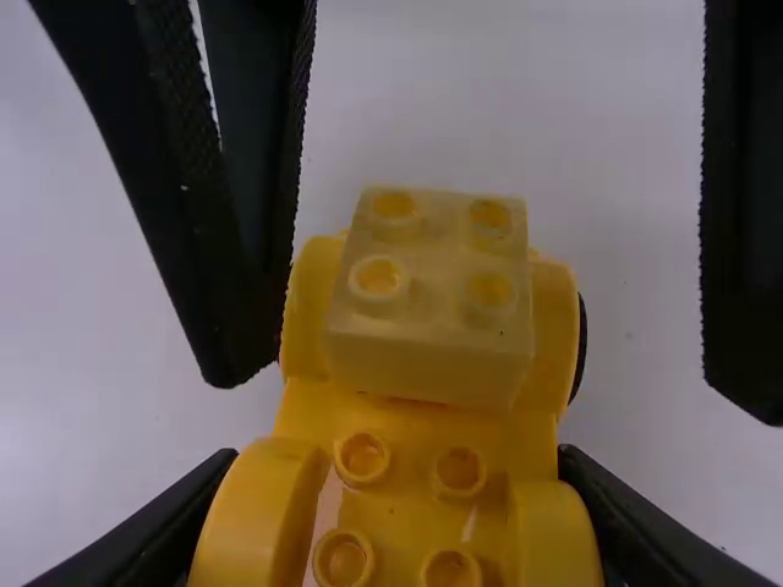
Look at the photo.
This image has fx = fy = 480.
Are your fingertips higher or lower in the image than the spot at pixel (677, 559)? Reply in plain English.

In the image, the fingertips appear higher than the spot at pixel (677, 559).

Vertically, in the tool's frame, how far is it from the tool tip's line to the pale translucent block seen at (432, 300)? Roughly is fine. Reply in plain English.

Shift 0.04 m up to line up.

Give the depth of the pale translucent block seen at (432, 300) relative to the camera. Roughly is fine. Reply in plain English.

The depth is 0.08 m.

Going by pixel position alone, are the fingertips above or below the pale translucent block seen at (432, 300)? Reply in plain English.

In the photo, the fingertips are below the pale translucent block seen at (432, 300).

